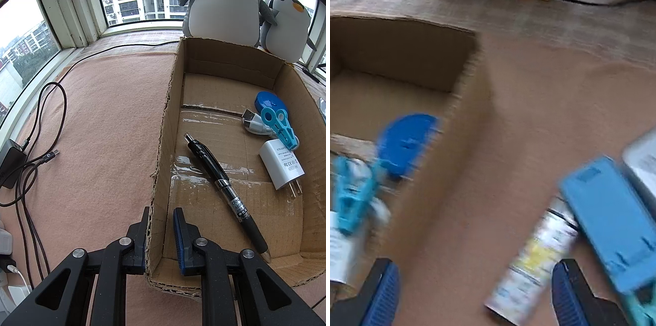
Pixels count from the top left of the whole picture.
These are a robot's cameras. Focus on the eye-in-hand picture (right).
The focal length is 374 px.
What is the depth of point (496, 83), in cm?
28.8
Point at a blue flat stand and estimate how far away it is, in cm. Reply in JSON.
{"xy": [618, 224], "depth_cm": 19.8}
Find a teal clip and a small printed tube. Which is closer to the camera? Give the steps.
Teal clip: pixel (648, 308), depth: about 17.8 cm
Small printed tube: pixel (533, 266), depth: about 20.6 cm
Comparison: 17.8 < 20.6
Closer: teal clip
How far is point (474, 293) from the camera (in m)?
0.214
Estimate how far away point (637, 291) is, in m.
0.188
